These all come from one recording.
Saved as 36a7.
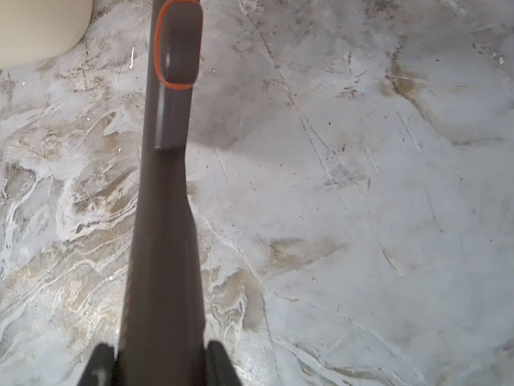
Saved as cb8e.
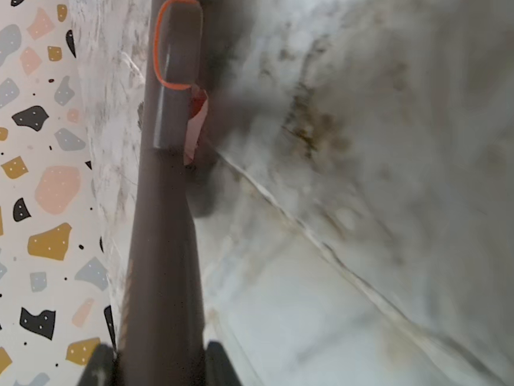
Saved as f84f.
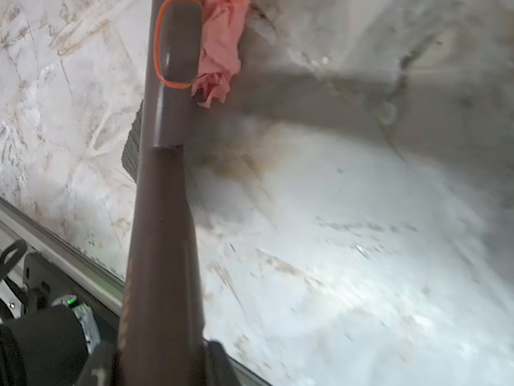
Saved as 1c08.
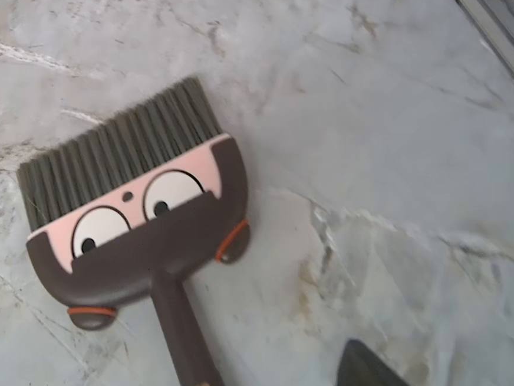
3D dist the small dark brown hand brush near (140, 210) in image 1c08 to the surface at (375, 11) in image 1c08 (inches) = 8.5
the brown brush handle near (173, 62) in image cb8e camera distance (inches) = 5.2
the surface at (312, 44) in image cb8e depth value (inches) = 5.9
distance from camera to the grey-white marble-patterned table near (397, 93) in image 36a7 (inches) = 12.8
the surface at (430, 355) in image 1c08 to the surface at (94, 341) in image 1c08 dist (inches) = 7.3
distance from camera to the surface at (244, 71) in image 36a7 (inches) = 12.8
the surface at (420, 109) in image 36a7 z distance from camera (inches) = 12.8
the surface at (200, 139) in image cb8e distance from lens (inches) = 8.7
